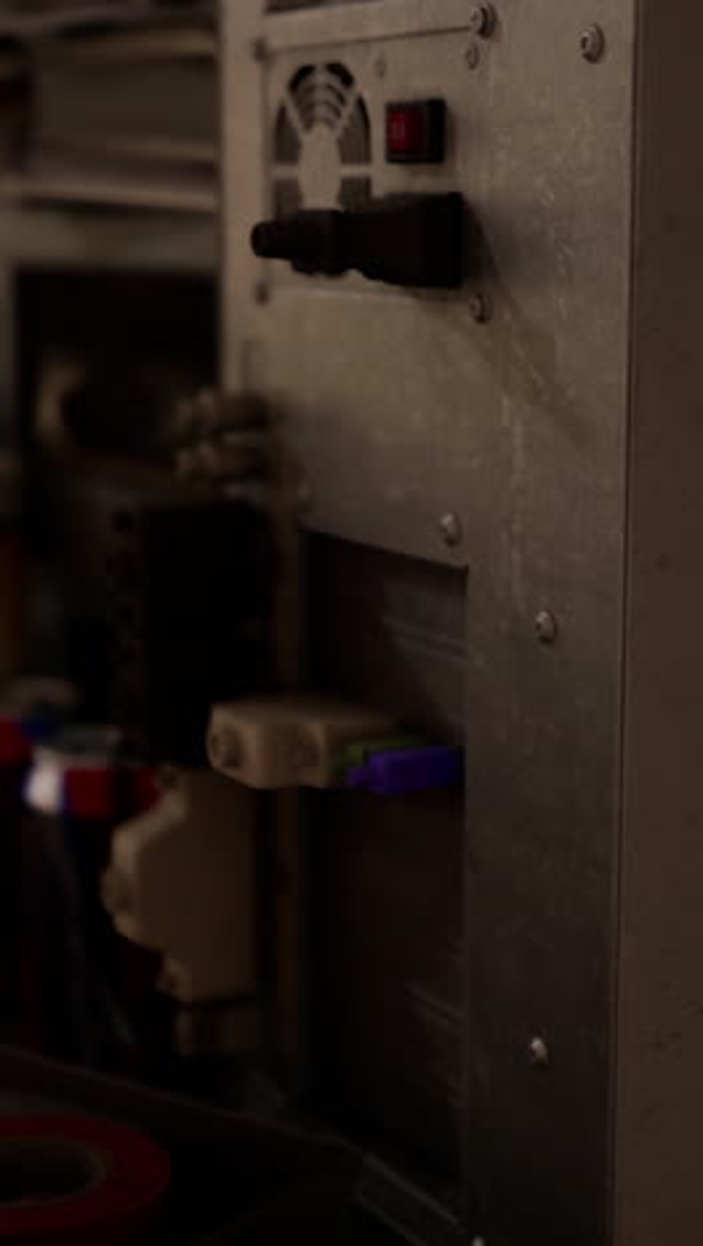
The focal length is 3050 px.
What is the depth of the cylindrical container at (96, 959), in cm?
125.2
